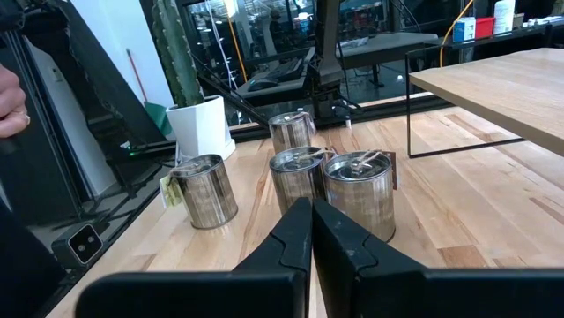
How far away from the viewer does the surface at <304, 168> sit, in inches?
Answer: 13.2 in, roughly.
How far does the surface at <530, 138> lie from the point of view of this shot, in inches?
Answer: Its depth is about 8.0 in.
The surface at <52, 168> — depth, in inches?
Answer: The camera is 80.4 in from the surface at <52, 168>.
